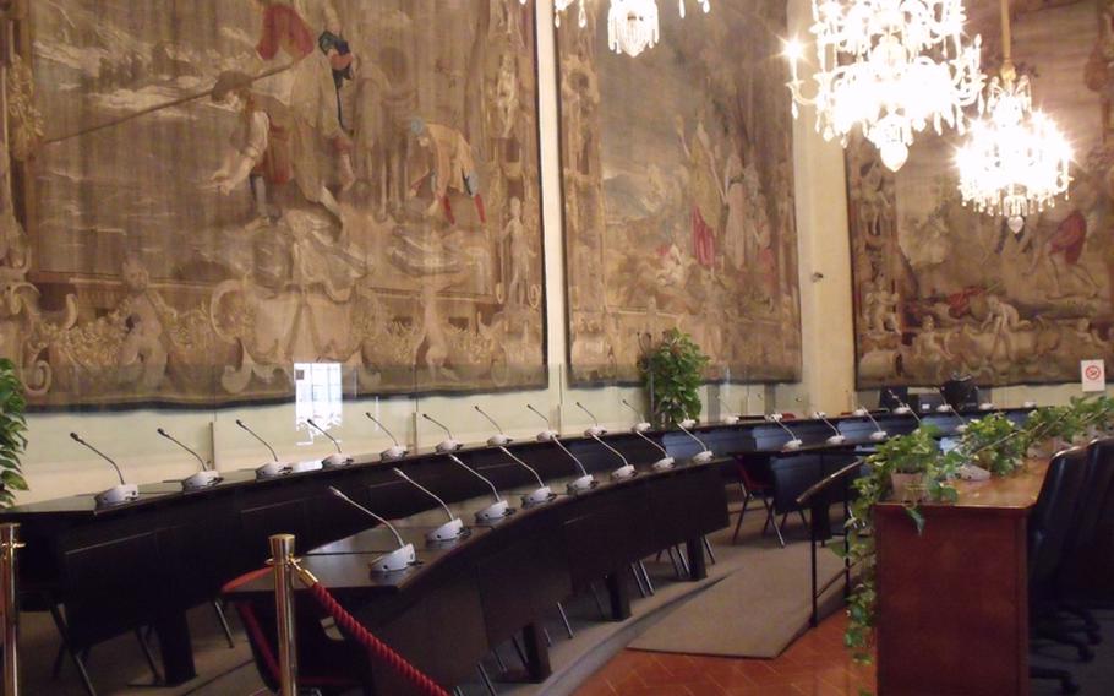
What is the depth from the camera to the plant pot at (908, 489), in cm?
452.7
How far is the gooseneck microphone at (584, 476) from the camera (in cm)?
690.2
